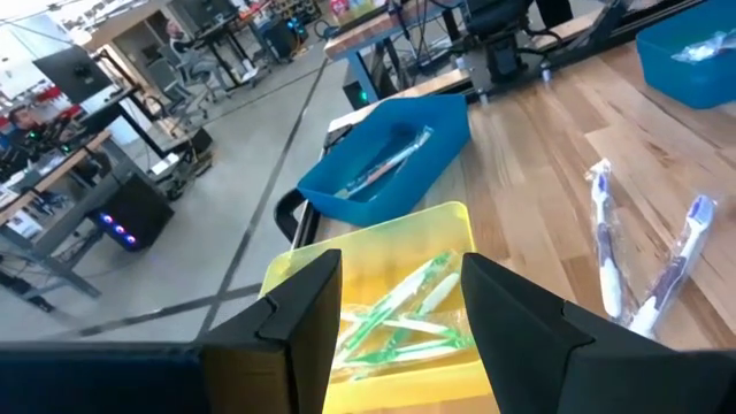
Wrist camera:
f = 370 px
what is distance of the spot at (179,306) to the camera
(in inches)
88.2 in.
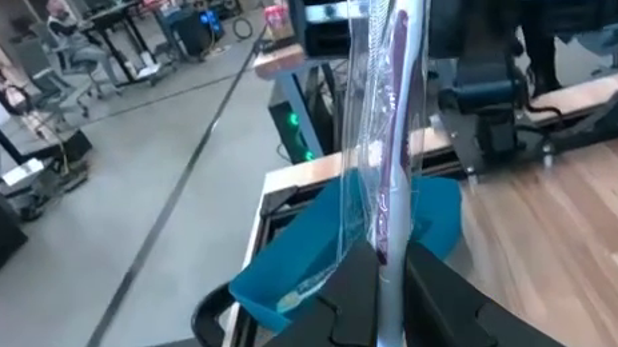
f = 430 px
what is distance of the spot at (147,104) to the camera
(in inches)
201.2 in.
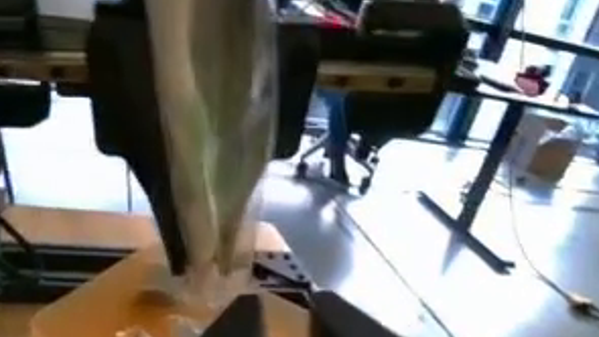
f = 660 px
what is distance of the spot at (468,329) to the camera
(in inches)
101.0 in.
